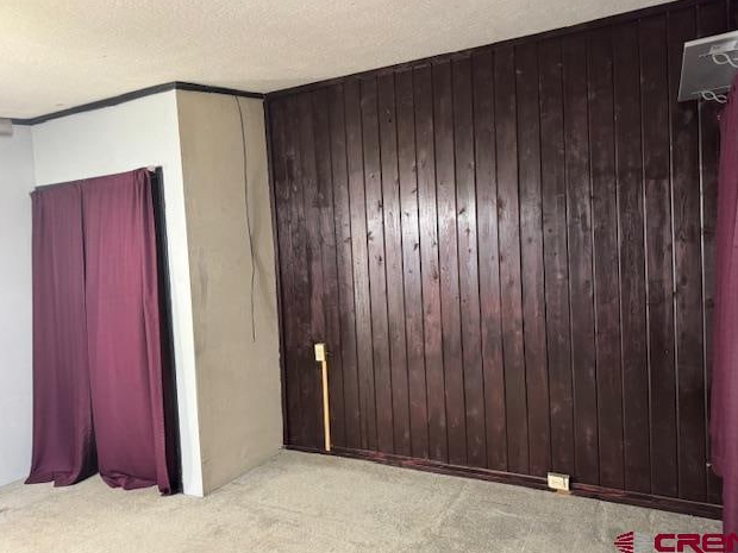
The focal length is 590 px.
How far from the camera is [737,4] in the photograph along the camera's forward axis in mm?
2492

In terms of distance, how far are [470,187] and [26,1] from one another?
2.13 m

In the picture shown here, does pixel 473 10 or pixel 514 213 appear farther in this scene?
pixel 514 213

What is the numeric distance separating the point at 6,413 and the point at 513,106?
143 inches

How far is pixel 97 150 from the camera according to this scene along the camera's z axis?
363cm

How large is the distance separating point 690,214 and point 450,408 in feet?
5.23

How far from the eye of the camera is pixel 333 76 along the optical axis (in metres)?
3.50

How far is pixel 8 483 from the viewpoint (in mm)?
3818

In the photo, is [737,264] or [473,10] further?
[473,10]

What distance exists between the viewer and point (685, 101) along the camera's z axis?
2.64 meters

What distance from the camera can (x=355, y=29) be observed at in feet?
8.72

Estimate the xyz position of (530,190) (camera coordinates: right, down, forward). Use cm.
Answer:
(83, -44, 303)

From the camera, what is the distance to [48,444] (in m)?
3.87

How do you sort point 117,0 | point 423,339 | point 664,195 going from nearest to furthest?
1. point 117,0
2. point 664,195
3. point 423,339

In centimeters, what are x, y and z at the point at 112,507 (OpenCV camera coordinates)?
(-142, 128, 329)

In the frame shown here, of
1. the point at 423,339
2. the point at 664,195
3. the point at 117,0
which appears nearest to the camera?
the point at 117,0

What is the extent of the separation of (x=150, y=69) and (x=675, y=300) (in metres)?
2.82

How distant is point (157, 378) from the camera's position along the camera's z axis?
3.34 m

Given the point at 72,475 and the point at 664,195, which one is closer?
the point at 664,195

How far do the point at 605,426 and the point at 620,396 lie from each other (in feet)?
0.57

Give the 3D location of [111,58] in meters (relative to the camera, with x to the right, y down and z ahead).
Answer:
(-1.23, -1.04, 2.83)

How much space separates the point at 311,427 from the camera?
3881 millimetres

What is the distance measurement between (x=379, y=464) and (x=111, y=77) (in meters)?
2.66
